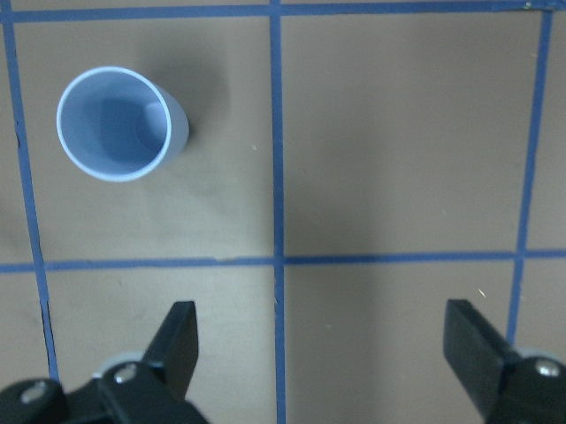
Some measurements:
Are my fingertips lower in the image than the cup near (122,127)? yes
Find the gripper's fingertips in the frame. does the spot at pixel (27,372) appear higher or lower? lower
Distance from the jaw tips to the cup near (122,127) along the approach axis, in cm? 22.3 centimetres
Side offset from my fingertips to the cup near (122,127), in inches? left by 6.5 inches
